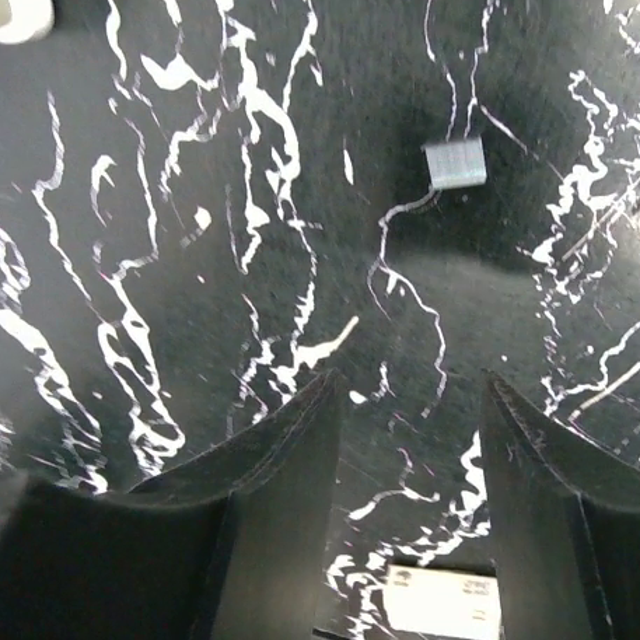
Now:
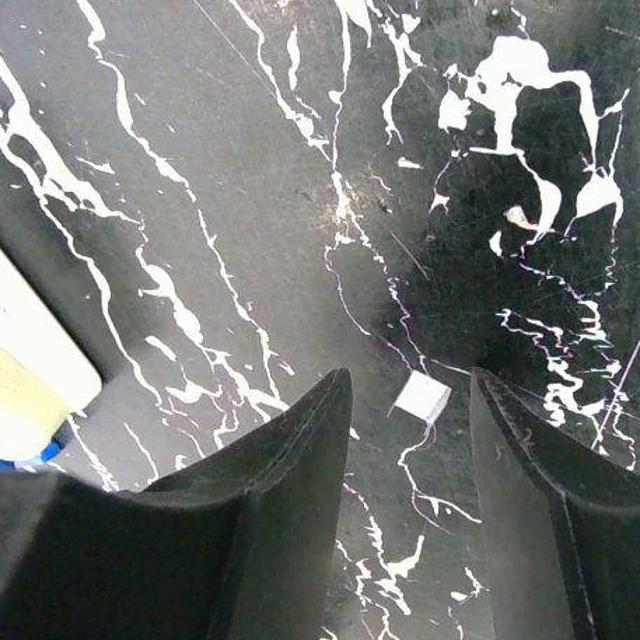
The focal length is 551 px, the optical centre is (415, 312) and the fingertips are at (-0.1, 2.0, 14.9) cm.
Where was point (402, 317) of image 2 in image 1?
[479, 48]
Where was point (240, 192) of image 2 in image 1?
out of view
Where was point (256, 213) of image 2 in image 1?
out of view
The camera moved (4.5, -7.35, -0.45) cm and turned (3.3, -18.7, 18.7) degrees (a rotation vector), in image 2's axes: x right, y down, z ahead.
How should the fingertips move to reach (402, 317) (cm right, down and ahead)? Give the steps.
Match in image 1: (479, 48)
Lens distortion: small
Corrected for the turn = (479, 48) rotated by (-3.3, 18.7, -18.7) degrees = (576, 33)
Disparity in y = 33 − 317 = -284 px
Pixels from centre = 33 − 312 = -279 px
Depth = (focal length × move down − pixels from centre × move ahead) / disparity = (551 × (-7.35) − (-279) × (-0.45)) / (-284) = (-4049.85 − 125.55) / (-284) = -4175.4 / (-284) = 14.7 cm
Right of the camera = (x − centre x) × depth / focal length = (402 − 415) × 14.7 / 551 = -0.3 cm
Down from the camera = (y − centre y) × depth / focal length = (317 − 312) × 14.7 / 551 = 0.1 cm
Offset = (right, down, depth) − fingertips = (-0.3, 0.1, 14.7) − (-0.1, 2.0, 14.9) = (-0.2, -1.9, -0.2) cm
If I closed now, would that point be between the fingertips? maybe
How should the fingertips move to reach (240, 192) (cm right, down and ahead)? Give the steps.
Match in image 1: out of view, so can't triangulate
Estimated depth ≈ 13.9 cm
Right of the camera = (x − centre x) × depth / focal length = (240 − 415) × 13.9 / 551 = -4.4 cm
Down from the camera = (y − centre y) × depth / focal length = (192 − 312) × 13.9 / 551 = -3.0 cm
Offset = (right, down, depth) − fingertips = (-4.4, -3.0, 13.9) − (-0.1, 2.0, 14.9) = (-4.3, -5.0, -1.0) cm
If I closed now, would that point be between the fingertips? no
